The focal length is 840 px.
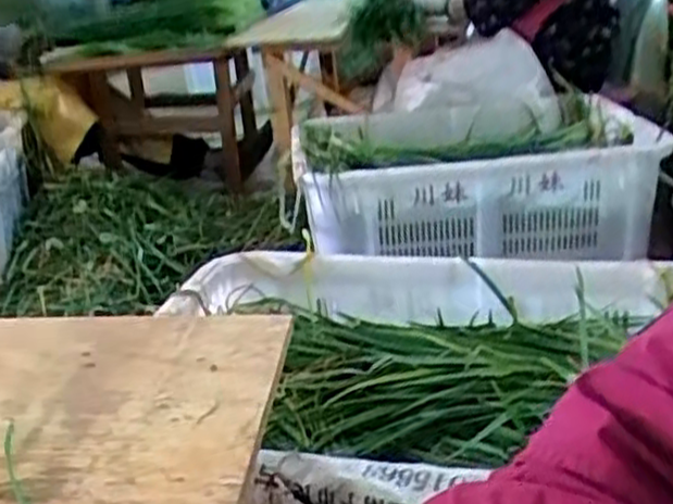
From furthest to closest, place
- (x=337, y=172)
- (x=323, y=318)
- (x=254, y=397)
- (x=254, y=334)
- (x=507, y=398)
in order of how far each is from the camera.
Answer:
(x=337, y=172)
(x=323, y=318)
(x=507, y=398)
(x=254, y=334)
(x=254, y=397)

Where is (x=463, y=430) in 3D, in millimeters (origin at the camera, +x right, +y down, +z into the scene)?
(125, 176, 831)

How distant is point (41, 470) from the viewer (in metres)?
0.451

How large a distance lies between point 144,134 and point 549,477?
5.586 feet

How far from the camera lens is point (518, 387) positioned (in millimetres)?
861

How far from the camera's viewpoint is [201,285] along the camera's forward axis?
1007 mm

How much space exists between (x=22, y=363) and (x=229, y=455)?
0.614ft

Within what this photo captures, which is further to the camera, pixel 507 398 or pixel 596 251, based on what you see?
pixel 596 251

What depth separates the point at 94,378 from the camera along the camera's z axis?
0.536 metres

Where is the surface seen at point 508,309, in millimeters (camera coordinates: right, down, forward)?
(209, 70, 1031)

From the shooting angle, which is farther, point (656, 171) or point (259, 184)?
point (259, 184)

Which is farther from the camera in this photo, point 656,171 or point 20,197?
point 20,197

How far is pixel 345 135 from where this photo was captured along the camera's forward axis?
1.541m

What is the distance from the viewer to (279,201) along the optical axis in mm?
1630

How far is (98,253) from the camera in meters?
1.650

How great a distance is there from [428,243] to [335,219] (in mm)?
160

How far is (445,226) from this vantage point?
1.385 metres

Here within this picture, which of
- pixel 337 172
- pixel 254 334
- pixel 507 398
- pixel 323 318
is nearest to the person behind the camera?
pixel 254 334

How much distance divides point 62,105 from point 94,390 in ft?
4.177

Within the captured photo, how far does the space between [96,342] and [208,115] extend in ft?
5.027

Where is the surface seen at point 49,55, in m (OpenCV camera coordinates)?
(-0.557, -0.381, 1.600)

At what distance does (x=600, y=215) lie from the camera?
1.412 meters

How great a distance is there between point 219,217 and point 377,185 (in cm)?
53.1
